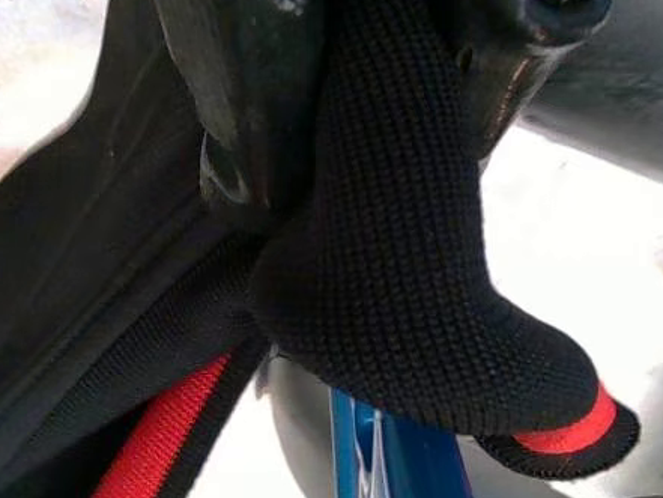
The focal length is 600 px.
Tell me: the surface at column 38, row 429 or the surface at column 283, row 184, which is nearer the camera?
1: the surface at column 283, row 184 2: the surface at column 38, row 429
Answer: 1
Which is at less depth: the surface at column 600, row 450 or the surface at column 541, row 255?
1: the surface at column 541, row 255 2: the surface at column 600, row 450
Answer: 2
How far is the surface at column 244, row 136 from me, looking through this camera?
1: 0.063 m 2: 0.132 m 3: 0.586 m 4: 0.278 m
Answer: 1
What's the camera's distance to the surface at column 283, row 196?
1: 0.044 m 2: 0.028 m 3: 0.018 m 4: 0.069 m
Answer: 4
